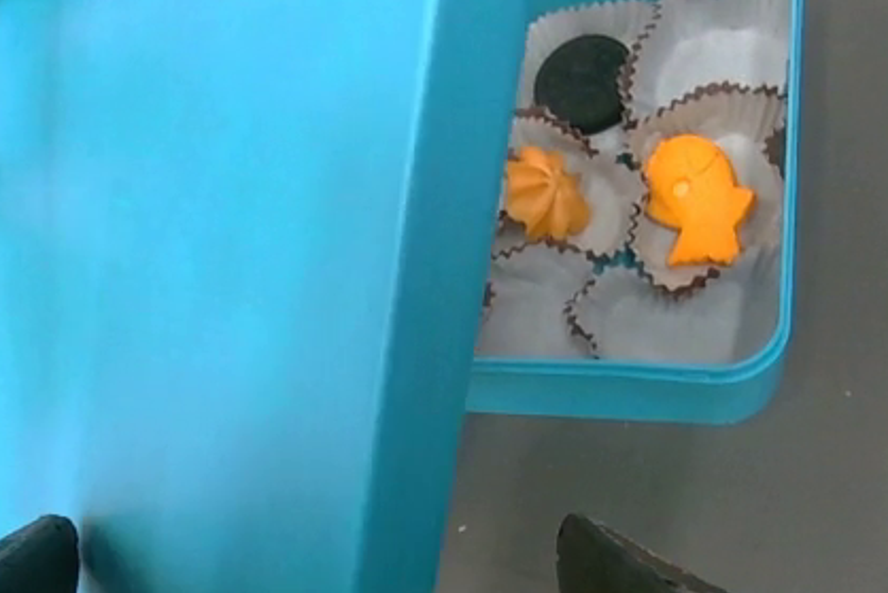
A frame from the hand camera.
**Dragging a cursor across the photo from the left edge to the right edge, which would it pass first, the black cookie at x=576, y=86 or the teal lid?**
the teal lid

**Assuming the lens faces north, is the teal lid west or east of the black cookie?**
west

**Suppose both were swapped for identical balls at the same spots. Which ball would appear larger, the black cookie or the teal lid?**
the teal lid

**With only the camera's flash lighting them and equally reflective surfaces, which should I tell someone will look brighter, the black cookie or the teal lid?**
the teal lid

